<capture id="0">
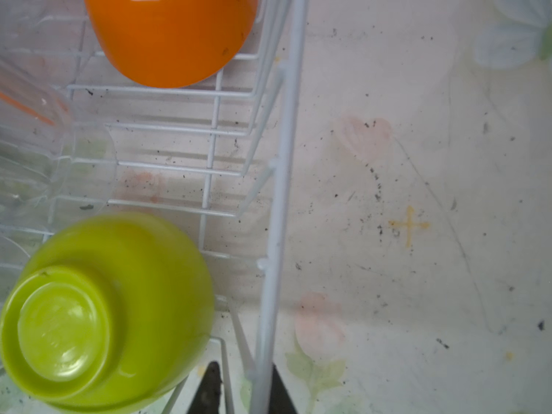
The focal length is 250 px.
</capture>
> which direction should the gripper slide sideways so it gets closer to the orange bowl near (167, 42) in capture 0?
left
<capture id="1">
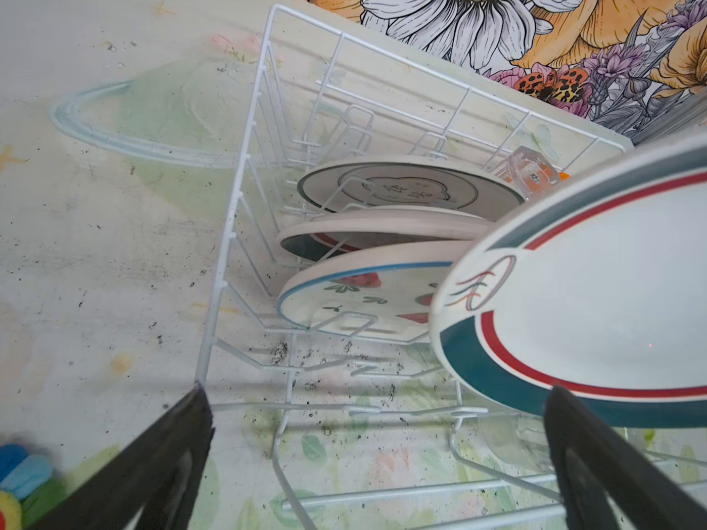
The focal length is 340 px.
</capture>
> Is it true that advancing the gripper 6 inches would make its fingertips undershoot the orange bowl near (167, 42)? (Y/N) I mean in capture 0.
N
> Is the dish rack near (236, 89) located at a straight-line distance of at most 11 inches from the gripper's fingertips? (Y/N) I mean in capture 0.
Y
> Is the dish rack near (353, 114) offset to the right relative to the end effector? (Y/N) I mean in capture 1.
N
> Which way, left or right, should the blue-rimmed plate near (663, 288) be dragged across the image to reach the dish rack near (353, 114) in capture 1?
left
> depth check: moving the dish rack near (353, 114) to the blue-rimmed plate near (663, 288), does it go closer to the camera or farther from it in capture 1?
closer
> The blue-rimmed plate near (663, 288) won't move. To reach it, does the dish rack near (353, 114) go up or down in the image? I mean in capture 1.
down
